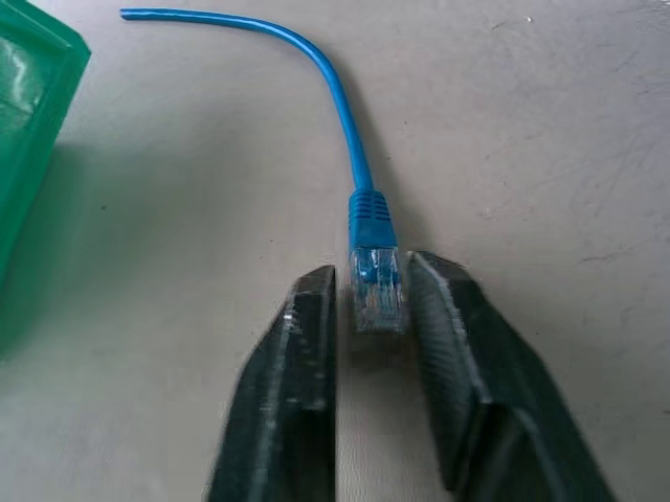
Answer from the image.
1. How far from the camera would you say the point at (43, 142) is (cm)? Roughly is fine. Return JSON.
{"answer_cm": 12}
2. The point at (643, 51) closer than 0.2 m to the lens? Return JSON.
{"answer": true}
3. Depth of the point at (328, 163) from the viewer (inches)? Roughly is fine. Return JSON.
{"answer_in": 5}
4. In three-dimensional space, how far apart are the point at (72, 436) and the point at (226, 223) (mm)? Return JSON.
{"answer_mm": 66}
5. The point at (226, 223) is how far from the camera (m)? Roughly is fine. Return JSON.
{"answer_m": 0.12}
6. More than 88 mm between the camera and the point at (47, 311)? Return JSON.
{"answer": true}
